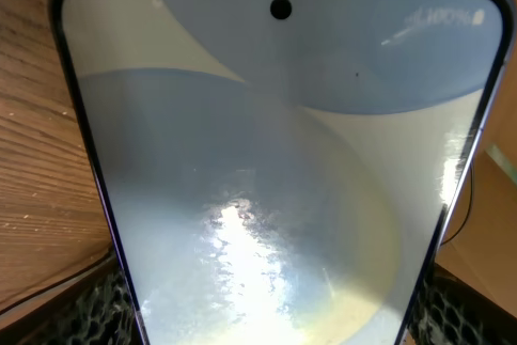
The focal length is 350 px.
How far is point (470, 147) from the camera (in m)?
0.066
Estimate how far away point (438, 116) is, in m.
0.063
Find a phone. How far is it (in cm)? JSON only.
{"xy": [282, 89], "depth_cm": 6.3}
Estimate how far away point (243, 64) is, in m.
0.061
